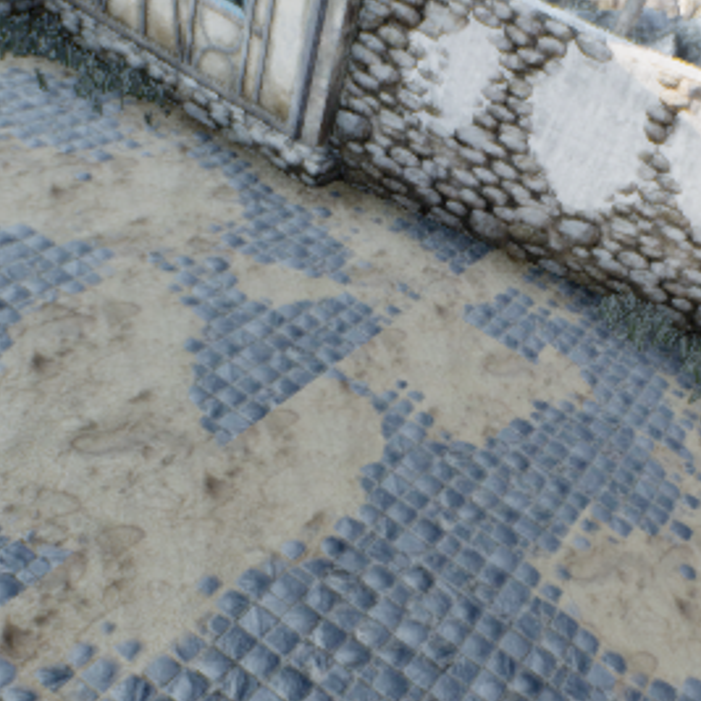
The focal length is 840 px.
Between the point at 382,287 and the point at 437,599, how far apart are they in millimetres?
4416

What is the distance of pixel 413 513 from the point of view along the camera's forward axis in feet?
24.8

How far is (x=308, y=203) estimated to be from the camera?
11.3 meters

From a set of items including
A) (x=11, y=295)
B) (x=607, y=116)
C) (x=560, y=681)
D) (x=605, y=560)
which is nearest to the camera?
(x=560, y=681)

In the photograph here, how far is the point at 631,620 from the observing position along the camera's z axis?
714 cm

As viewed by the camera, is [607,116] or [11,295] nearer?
[11,295]

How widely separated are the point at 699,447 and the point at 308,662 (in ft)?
18.3

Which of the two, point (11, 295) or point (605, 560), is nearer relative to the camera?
point (605, 560)

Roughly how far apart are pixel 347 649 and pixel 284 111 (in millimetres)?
7500

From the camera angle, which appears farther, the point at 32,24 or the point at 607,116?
the point at 32,24

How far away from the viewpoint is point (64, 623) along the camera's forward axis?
605 cm

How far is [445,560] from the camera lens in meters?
7.22

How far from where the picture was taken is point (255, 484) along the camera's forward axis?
744 centimetres

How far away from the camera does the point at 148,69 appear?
12.4 meters

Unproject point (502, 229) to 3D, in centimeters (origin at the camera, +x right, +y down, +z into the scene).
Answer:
(212, -158, 1150)

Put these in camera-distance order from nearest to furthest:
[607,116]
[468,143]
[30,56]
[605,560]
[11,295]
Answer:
[605,560] < [11,295] < [607,116] < [468,143] < [30,56]

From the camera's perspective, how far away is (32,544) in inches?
256

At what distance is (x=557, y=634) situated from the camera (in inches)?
270

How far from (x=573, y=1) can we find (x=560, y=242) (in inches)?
491

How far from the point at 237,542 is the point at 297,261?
4.22m

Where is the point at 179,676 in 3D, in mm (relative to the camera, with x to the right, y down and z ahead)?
(-1186, 2331, 5903)

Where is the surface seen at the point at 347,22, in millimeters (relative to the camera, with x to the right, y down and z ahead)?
(58, -3830, 10700)

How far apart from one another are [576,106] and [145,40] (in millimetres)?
5911
